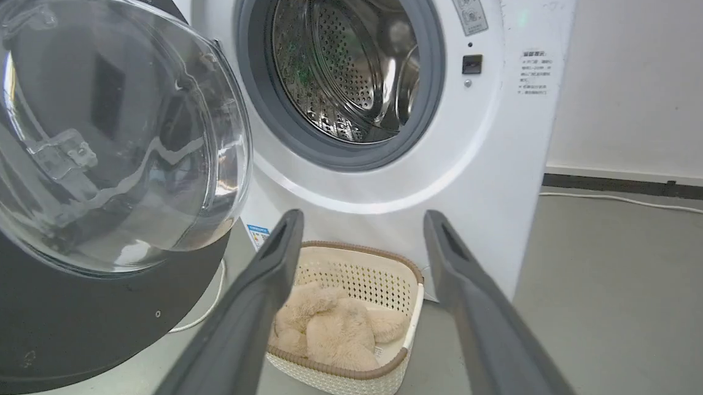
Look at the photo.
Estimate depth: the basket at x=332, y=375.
Close to 43.0 centimeters.
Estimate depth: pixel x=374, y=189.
Close to 53.3 centimeters.
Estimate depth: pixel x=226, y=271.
Close to 80.7 centimeters.
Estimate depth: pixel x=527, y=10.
Close to 29.8 centimeters.
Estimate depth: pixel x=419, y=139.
Close to 45.1 centimeters.
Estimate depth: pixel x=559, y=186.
Close to 90.0 centimeters.
